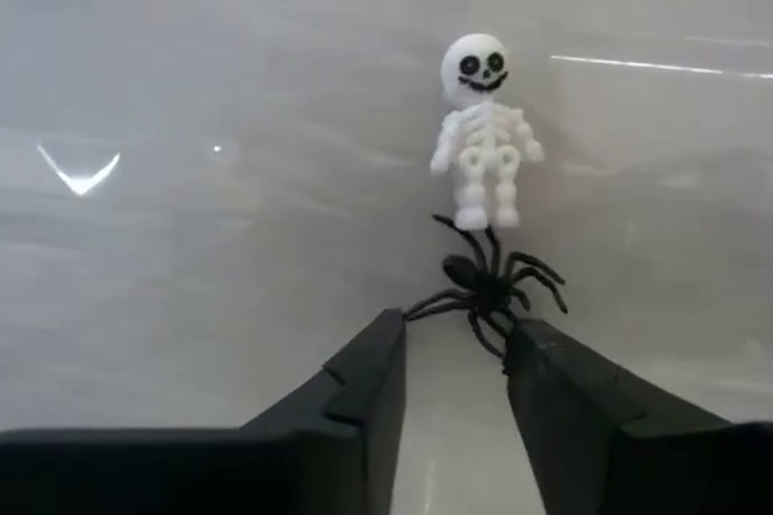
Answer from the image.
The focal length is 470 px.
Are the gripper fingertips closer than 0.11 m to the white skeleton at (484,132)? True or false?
True.
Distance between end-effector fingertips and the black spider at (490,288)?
0.02 m.
